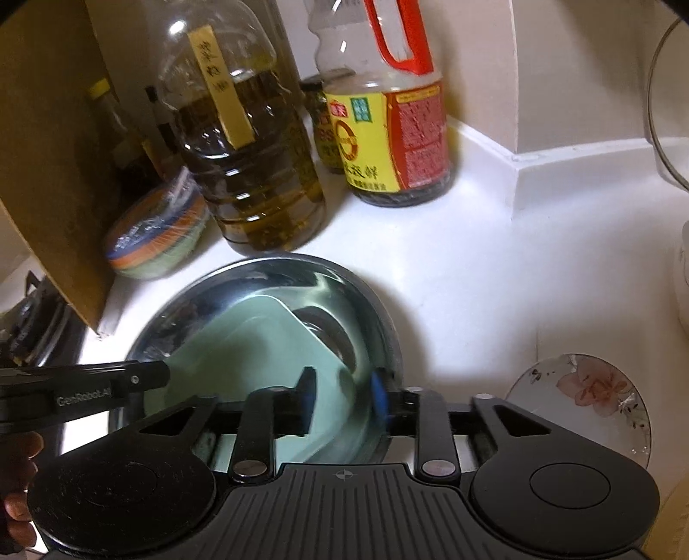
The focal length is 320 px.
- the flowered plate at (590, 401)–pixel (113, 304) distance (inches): 18.0
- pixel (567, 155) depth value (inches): 8.9
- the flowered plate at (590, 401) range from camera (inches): 5.6
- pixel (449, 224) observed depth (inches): 10.9
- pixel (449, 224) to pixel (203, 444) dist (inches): 10.6
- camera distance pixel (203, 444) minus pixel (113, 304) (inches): -9.8
